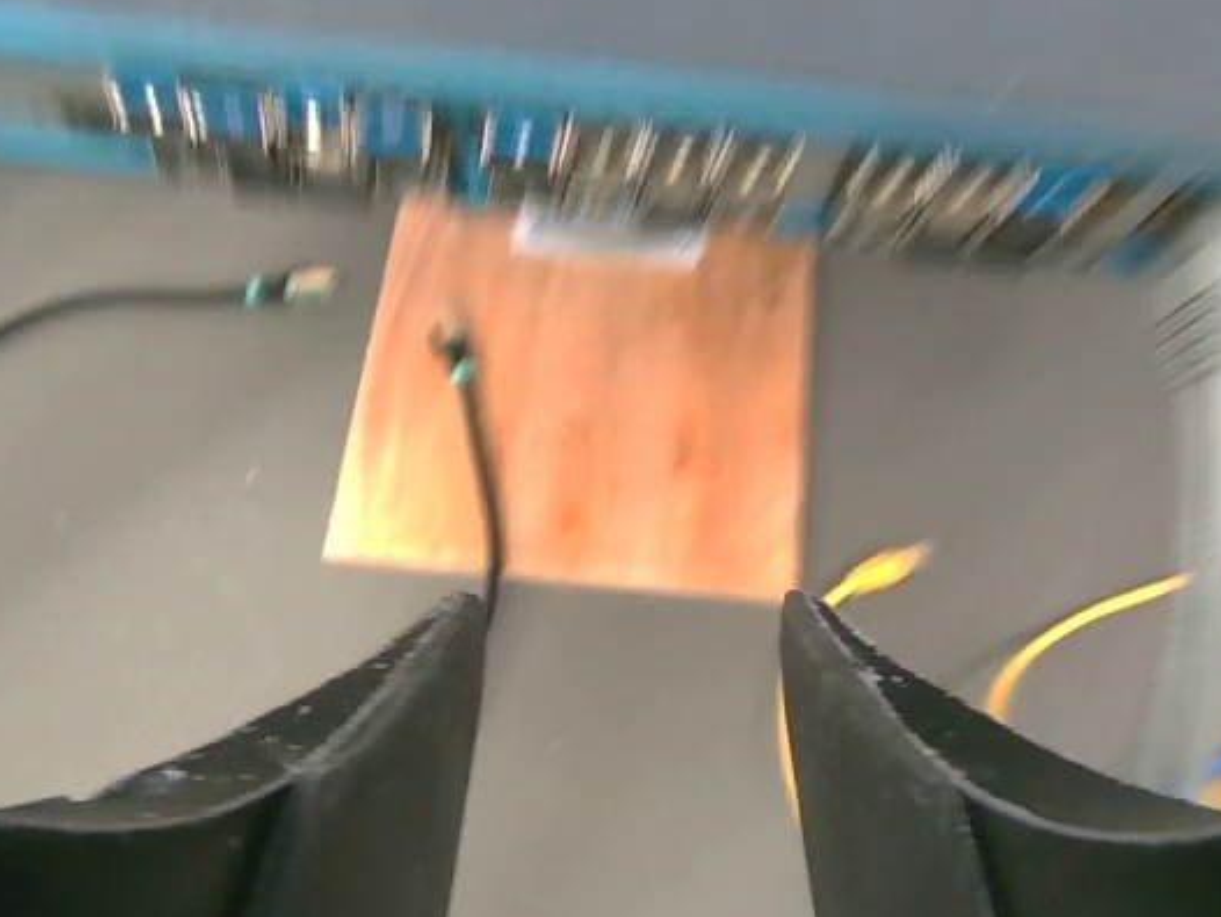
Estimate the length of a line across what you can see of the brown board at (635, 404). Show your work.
Physical span ≈ 22.1 cm
Edges: (362, 379), (803, 420)
Span in pixels = sqrt((803 - 362)^2 + (420 - 379)^2) = 443 px
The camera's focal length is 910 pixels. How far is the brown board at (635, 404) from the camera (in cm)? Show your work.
Depth = focal length * physical span / span in pixels = 910 * 22.1 / 443 = 45.4 cm
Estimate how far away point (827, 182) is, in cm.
17.0
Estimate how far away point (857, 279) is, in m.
0.49
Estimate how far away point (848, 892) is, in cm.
9.8
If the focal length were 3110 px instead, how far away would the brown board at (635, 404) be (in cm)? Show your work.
Depth = focal length * physical span / span in pixels = 3110 * 22.1 / 443 = 155.1 cm
